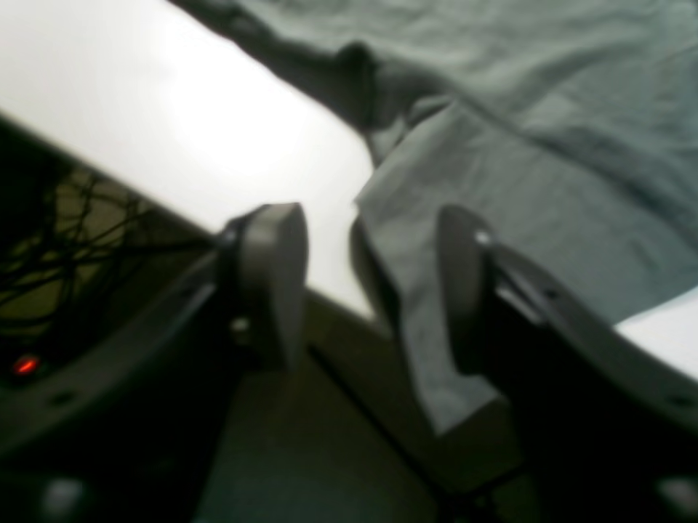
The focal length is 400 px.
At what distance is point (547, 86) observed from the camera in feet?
0.78

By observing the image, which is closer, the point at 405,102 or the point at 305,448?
the point at 405,102

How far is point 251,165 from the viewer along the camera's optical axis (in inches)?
7.30

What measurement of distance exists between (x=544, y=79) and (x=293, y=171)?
0.556ft

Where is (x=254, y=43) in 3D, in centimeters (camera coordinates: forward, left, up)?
(20.5, 4.8, 11.1)

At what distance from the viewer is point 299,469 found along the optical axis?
765 mm

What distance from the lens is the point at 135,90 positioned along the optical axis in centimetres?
18.3

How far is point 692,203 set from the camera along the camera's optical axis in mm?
221

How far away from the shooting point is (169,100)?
0.18 meters

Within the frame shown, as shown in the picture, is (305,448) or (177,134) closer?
(177,134)

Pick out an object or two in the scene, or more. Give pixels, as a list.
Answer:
- sleeve [420, 349]

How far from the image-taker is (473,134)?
21.2cm

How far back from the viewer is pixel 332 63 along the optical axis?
0.678 ft

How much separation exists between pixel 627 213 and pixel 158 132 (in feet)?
0.81

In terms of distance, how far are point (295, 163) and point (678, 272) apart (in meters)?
0.21

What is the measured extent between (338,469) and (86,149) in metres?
0.76

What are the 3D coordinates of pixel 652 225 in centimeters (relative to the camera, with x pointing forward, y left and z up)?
(21.9, -17.3, 2.0)
